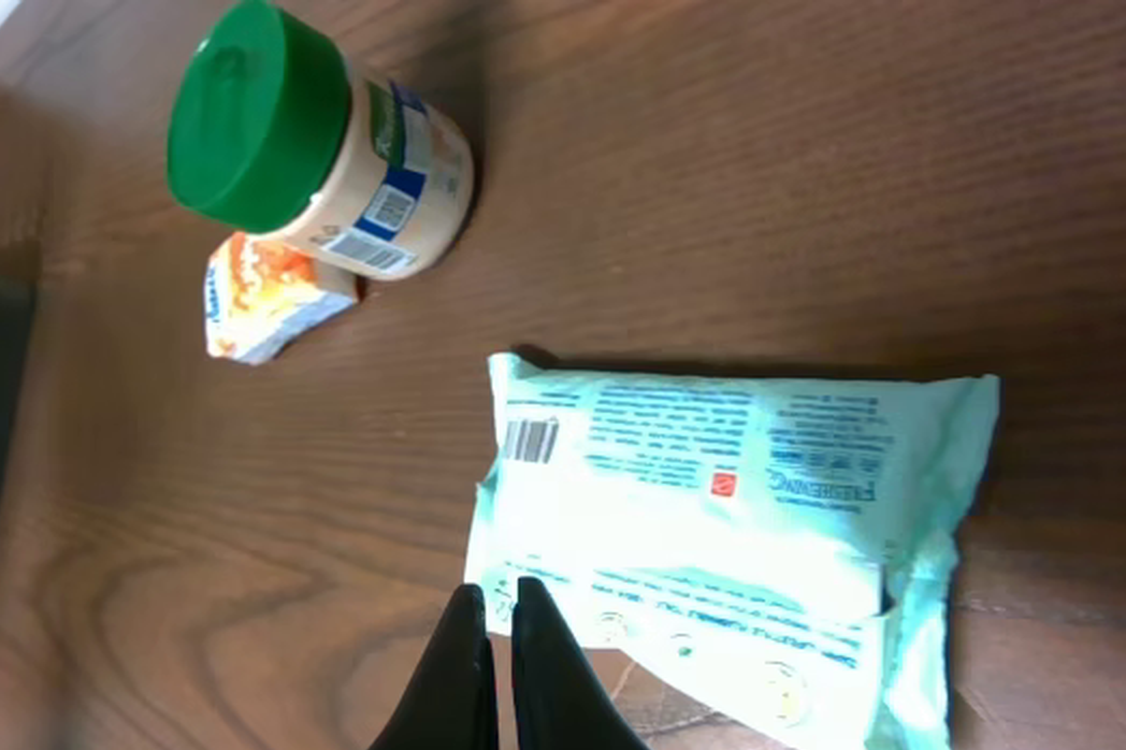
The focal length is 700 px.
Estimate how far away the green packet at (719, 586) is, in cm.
15.6
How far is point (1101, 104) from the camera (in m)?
0.141
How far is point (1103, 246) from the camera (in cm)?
13.7
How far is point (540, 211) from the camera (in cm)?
23.1
